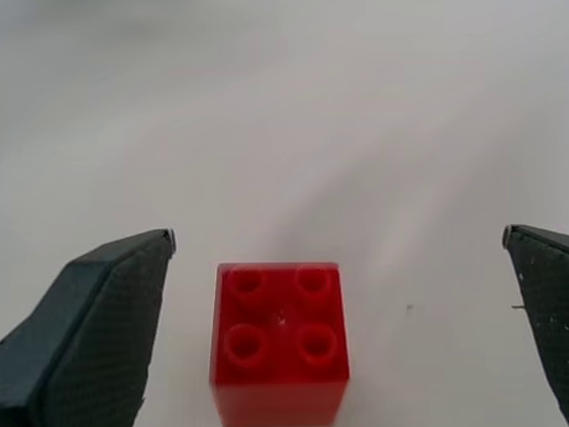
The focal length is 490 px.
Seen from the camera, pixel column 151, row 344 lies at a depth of 9.2cm.
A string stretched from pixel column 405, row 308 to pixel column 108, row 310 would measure 10.9cm.
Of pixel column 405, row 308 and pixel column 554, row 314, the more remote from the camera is pixel column 405, row 308.
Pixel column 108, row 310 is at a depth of 7.3cm.
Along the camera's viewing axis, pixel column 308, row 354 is 11.5cm out.
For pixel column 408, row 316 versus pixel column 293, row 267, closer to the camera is pixel column 293, row 267.
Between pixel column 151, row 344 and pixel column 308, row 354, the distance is 3.9cm.
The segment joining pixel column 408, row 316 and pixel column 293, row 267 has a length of 4.9cm.
